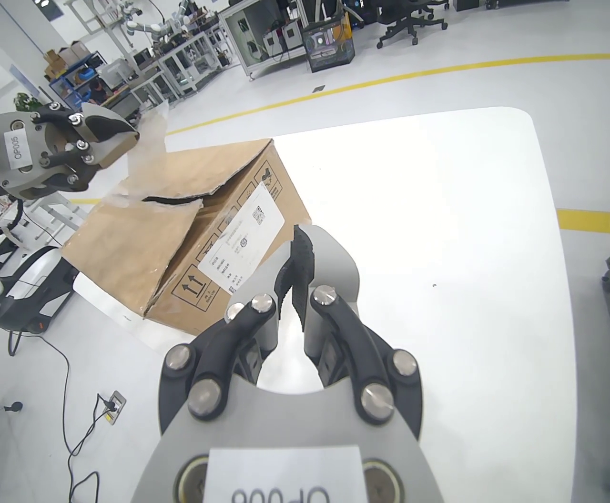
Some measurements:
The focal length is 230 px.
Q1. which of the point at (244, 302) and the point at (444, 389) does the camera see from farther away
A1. point at (444, 389)

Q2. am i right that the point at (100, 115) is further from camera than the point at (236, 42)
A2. no

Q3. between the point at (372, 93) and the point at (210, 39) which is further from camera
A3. point at (210, 39)

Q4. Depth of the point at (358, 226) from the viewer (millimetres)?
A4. 363

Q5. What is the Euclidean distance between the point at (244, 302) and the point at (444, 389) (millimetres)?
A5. 236

